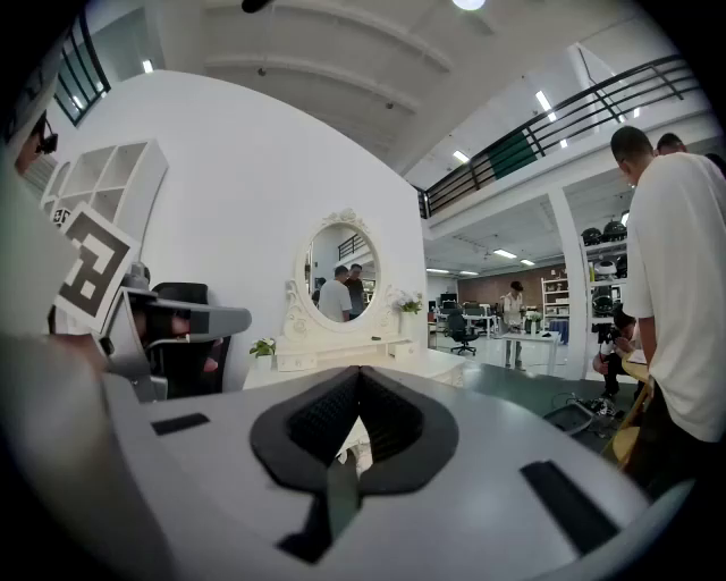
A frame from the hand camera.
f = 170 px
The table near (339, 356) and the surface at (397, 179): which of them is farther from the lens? the surface at (397, 179)
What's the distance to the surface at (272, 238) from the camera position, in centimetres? That's 78.5 centimetres.
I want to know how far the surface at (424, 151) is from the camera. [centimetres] Maybe 356.0 centimetres.
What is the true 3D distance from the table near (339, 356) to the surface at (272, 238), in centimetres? roughly 69.5 centimetres
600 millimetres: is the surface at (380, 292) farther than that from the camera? yes
